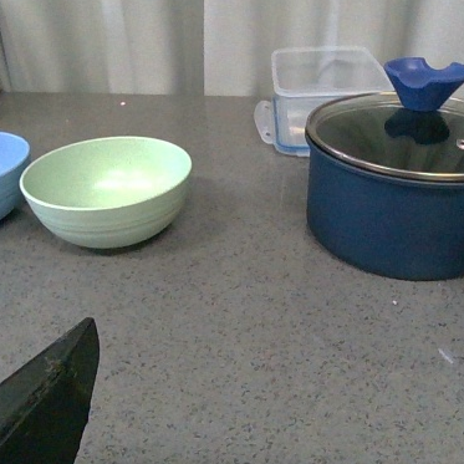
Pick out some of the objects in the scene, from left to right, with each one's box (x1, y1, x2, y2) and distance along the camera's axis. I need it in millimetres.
light green bowl: [20, 137, 192, 249], 448 mm
clear plastic container: [255, 46, 392, 157], 720 mm

